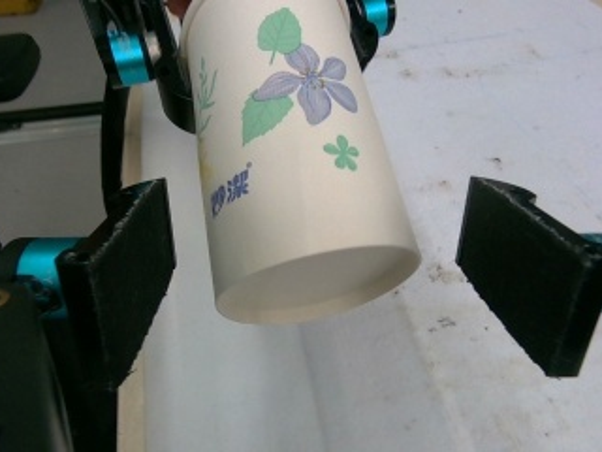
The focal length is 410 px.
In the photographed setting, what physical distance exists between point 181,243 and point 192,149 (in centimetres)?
9.1

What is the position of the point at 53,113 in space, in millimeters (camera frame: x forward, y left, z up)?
(1331, 831, 376)

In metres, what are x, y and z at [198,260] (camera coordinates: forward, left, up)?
(0.251, 0.064, -0.022)

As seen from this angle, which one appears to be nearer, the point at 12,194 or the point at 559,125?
the point at 559,125

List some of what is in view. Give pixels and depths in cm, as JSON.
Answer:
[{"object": "cup", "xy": [300, 189], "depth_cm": 8.9}]

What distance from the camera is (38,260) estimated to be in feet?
0.235

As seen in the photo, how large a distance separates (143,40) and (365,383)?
0.583ft

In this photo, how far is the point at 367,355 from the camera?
21.5 cm

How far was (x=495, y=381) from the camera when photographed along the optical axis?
20.7 cm

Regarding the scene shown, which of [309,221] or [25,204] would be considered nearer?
[309,221]

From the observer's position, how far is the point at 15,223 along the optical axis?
106.3 cm

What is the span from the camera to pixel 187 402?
19.9cm

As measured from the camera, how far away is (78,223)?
1.064 metres

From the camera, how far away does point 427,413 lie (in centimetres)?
19.7

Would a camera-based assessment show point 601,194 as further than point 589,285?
Yes

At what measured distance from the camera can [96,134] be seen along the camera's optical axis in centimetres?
129.3

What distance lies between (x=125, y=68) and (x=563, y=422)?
23.7 cm

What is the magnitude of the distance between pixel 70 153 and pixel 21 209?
23.9cm
